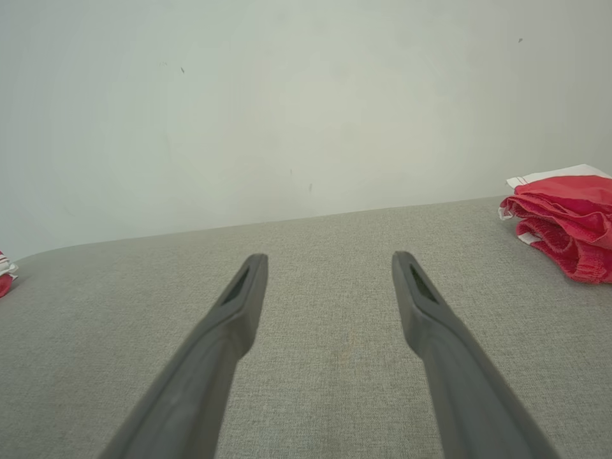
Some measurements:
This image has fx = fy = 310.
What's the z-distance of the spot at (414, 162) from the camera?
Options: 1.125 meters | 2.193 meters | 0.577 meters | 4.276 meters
0.577 meters
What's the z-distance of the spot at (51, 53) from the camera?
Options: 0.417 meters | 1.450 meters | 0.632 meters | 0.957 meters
0.632 meters
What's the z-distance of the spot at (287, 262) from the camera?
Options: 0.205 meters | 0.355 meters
0.355 meters
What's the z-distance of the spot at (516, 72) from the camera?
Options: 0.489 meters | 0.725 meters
0.489 meters
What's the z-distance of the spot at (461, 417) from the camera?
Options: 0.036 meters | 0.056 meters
0.056 meters
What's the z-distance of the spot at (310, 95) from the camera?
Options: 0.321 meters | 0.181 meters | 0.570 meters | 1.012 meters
0.570 meters
